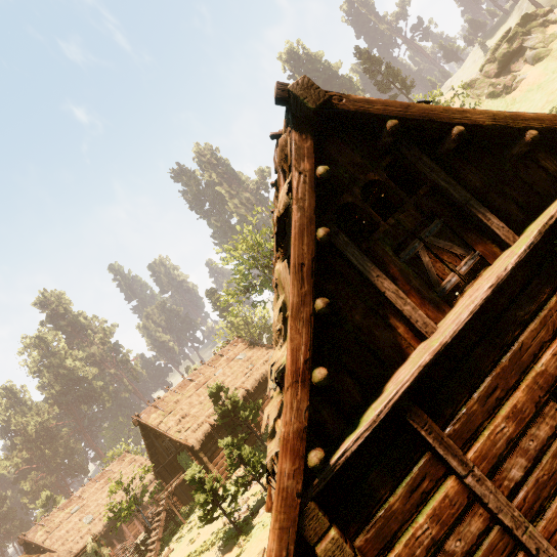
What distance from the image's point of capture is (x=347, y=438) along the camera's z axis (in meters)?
4.17

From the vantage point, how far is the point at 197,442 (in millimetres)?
24199

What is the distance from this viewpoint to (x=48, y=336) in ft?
255

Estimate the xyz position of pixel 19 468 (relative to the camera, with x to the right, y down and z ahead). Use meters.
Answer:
(-47.57, 34.77, 65.08)

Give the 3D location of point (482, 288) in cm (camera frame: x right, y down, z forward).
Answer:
(293, 12, 457)

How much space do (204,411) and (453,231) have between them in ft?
84.7

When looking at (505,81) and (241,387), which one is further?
(505,81)

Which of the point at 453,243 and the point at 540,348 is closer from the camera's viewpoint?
the point at 540,348

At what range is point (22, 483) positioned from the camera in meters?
63.9

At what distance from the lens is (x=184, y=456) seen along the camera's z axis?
25001 mm

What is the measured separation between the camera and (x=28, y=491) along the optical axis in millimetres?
68552

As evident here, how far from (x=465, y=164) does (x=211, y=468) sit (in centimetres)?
2497

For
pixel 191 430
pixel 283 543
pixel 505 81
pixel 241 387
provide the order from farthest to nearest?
pixel 505 81, pixel 241 387, pixel 191 430, pixel 283 543

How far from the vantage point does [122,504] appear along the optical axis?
24936 mm

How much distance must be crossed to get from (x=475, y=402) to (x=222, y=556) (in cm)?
1577

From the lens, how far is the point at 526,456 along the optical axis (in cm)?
419

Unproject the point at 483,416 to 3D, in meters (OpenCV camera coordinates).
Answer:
(2.69, 1.78, 4.29)

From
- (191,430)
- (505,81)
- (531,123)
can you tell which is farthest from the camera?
(505,81)

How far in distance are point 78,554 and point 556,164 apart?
1357 inches

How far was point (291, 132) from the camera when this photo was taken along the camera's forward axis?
16.7ft

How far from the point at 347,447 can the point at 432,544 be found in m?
1.45

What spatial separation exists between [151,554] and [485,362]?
25088 millimetres

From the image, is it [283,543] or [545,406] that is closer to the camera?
[283,543]
